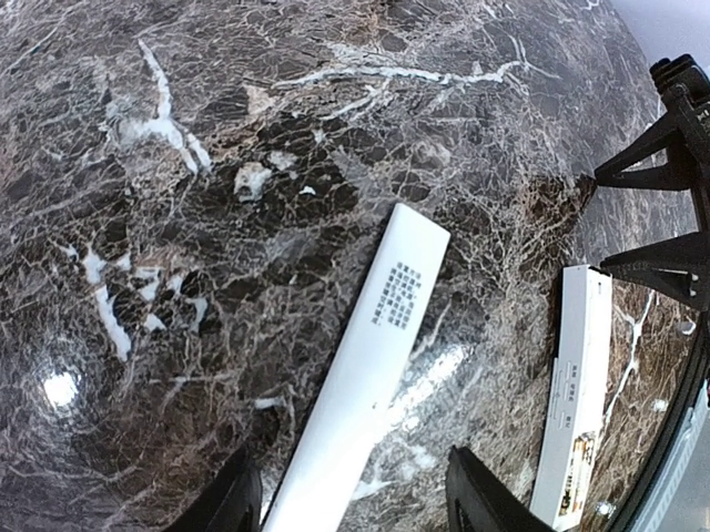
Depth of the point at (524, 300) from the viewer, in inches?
7.2 in

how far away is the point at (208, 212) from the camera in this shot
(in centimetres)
13.0 cm

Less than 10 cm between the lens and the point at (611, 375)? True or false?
false

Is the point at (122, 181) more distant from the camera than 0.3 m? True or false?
false

